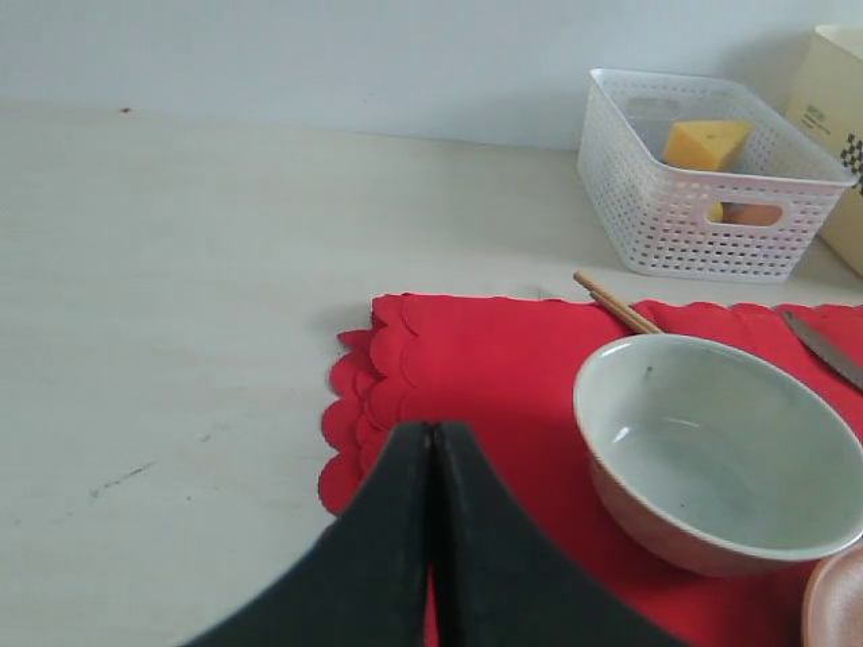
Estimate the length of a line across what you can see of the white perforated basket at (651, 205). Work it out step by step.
Physical size ~ 21.9 cm
Edge pixels: (579, 167), (843, 189)
Size in the image = sqrt((843 - 579)**2 + (189 - 167)**2) = 265 px
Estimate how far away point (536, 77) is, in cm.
63.3
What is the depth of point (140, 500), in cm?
30.2
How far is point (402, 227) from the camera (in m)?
0.522
